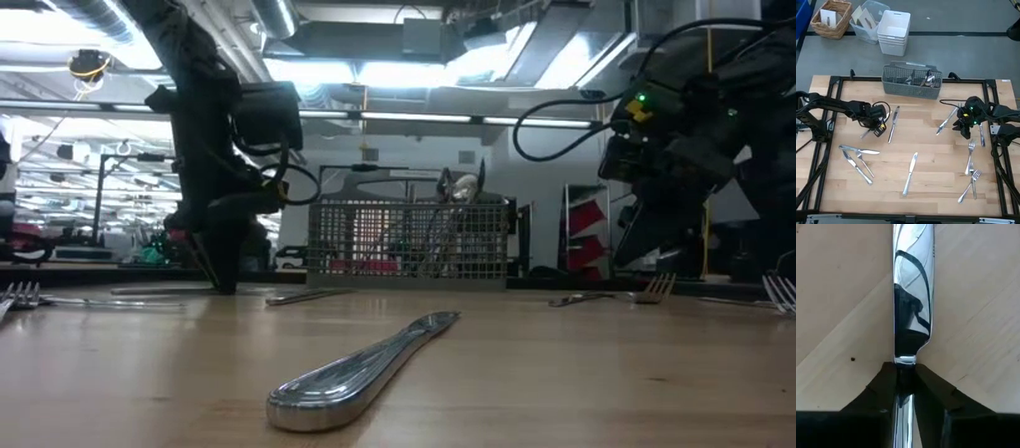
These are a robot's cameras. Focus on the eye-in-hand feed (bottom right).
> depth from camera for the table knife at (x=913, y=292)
3.6 inches
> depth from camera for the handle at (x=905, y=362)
3.8 inches
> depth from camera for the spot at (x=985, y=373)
4.0 inches
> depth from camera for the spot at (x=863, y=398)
2.6 inches
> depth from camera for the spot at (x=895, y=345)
3.7 inches
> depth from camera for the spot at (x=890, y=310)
3.7 inches
